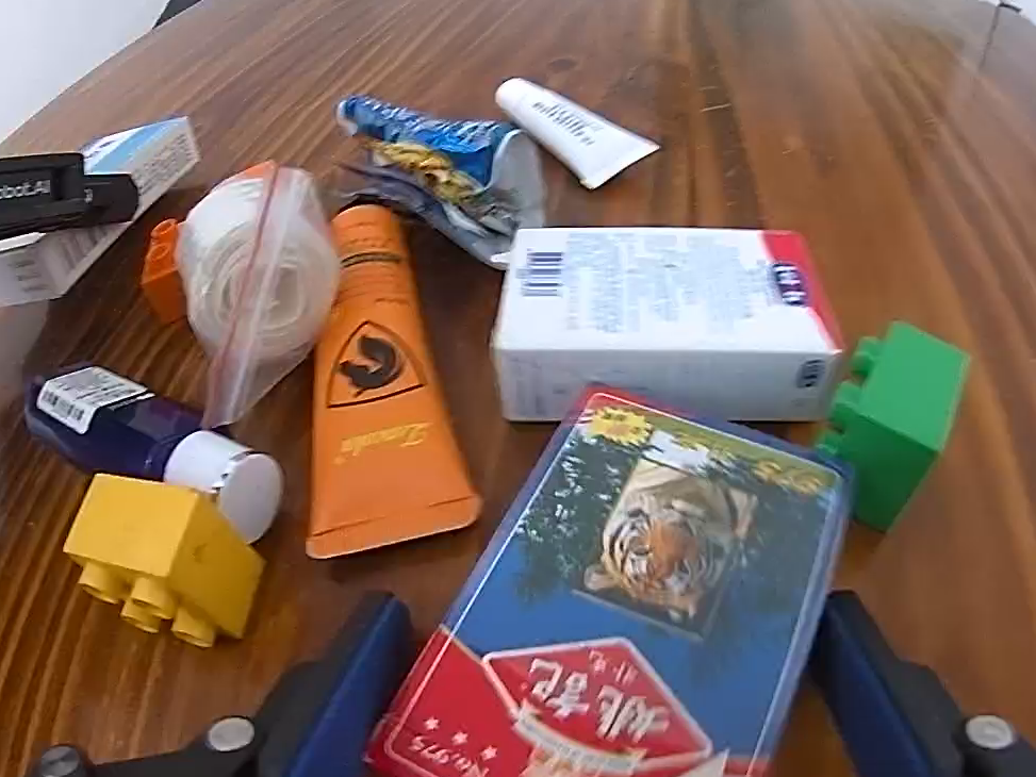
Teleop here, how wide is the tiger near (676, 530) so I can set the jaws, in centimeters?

2.3 centimeters.

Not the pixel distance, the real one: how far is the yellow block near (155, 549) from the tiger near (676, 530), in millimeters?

95 millimeters.

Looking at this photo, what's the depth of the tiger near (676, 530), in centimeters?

11.3 centimeters.

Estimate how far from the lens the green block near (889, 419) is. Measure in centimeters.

11.7 centimeters.

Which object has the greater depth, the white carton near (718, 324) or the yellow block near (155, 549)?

The white carton.

